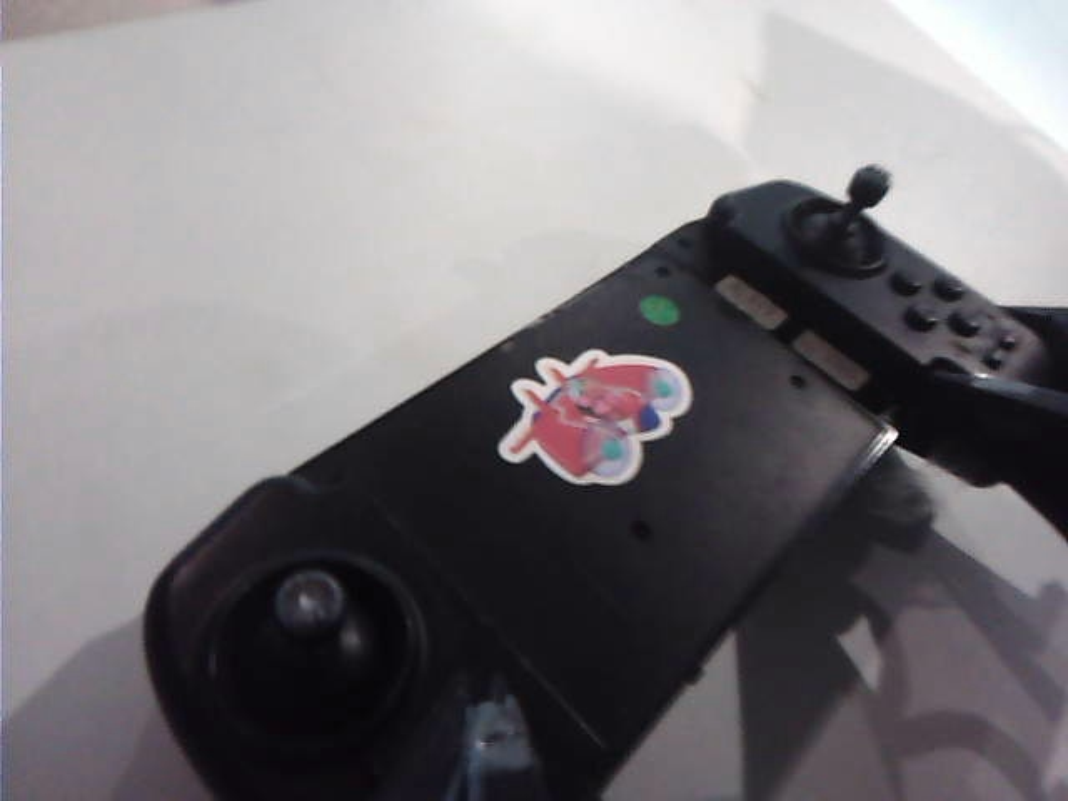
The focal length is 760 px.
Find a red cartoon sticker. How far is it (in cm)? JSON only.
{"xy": [591, 413], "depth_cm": 16.6}
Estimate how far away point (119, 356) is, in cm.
16.7
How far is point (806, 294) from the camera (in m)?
0.198
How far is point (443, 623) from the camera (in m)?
0.126
